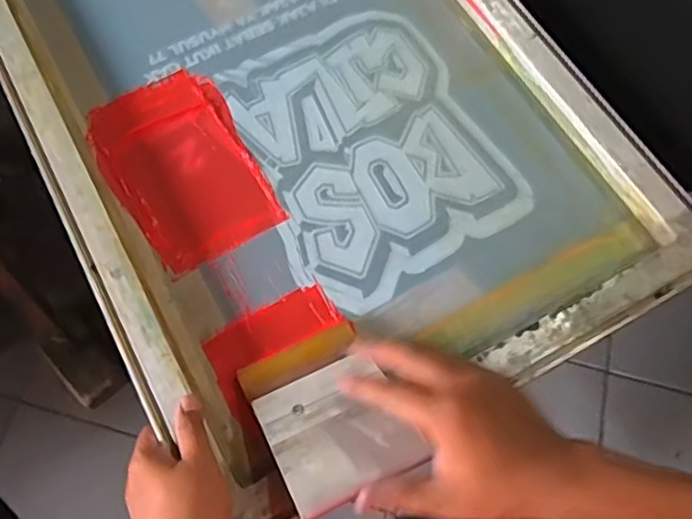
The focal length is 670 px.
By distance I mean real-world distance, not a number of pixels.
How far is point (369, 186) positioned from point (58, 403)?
41.27 inches

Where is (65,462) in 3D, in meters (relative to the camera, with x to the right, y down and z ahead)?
(-0.575, 0.411, 1.328)

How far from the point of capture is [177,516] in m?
0.420

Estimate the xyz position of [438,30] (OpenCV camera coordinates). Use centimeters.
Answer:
(8.9, -22.7, 66.1)

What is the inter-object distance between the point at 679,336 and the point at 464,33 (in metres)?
1.402

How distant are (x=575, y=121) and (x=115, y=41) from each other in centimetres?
43.9

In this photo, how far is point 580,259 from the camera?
0.578m

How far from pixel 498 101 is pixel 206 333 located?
34.7 cm

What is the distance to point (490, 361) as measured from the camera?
1.681ft

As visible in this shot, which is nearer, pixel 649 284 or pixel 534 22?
pixel 649 284

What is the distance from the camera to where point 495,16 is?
25.35 inches

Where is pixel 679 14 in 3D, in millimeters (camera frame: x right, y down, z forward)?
(332, -248, 690)

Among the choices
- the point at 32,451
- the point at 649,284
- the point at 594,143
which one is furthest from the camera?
the point at 32,451

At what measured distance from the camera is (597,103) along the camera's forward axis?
0.608m

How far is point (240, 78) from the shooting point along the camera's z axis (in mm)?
625

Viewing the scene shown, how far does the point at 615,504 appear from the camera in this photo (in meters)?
0.391

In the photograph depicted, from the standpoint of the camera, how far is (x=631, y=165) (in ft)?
1.925

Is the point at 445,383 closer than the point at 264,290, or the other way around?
the point at 445,383

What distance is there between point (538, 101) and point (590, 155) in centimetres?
7.3

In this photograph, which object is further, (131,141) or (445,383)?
(131,141)

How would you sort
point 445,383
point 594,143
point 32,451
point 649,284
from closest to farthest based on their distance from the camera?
point 445,383
point 649,284
point 594,143
point 32,451

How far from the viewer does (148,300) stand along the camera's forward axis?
53.2 cm

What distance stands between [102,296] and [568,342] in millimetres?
363
